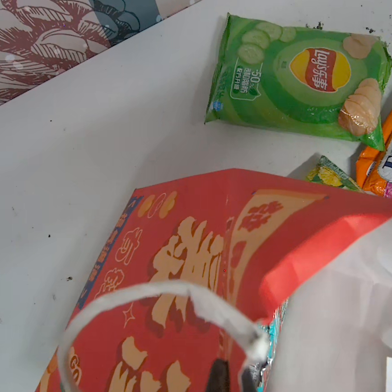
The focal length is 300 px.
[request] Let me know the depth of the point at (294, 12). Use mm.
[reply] I'd estimate 454 mm.
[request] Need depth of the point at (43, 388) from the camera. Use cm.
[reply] 21.9 cm.
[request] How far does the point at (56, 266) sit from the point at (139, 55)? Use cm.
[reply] Estimated: 29.4 cm.
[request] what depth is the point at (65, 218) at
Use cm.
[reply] The camera is 39.6 cm from the point at (65, 218).
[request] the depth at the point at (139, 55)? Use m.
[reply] It's roughly 0.461 m from the lens.
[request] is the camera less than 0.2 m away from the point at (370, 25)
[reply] no
